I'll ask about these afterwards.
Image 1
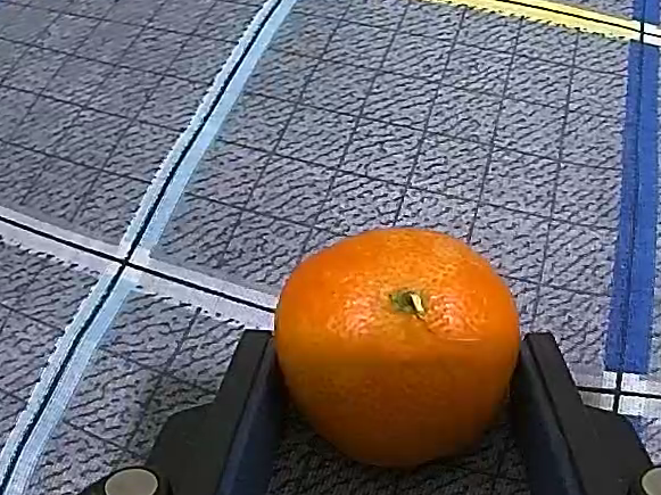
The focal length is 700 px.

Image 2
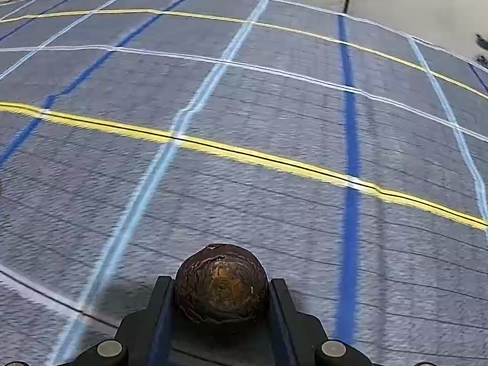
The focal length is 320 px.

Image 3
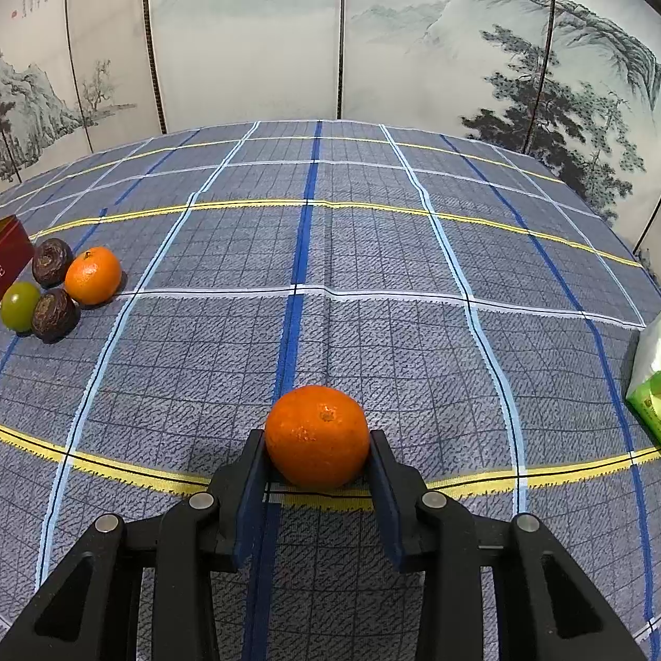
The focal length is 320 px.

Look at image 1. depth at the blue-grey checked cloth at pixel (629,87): 176 mm
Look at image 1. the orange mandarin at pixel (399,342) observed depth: 99 mm
